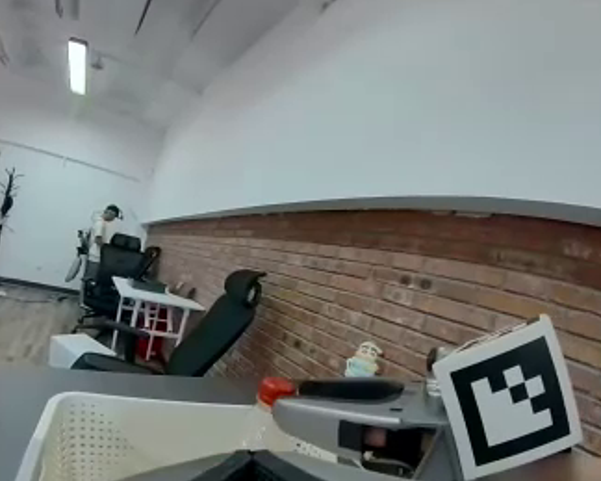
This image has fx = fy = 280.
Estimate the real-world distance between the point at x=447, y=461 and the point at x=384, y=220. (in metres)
0.994
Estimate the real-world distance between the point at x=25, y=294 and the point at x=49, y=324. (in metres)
1.305
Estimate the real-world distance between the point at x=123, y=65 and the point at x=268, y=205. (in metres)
3.234
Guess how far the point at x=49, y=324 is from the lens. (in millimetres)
2158
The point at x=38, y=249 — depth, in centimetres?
321.8
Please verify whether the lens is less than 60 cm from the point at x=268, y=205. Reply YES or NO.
NO
